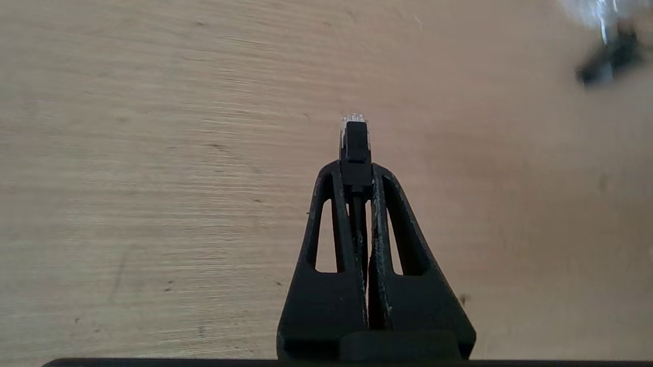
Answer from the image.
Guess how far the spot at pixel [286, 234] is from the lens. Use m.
0.183 m or so.
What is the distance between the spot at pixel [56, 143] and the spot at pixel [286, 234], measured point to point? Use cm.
About 12.3 cm, straight-line.
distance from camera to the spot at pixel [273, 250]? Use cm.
Close to 17.9 cm.
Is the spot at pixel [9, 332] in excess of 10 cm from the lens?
yes
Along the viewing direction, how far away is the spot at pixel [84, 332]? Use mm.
Roughly 148 mm from the viewpoint.
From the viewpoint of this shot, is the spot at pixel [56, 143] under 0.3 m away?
yes
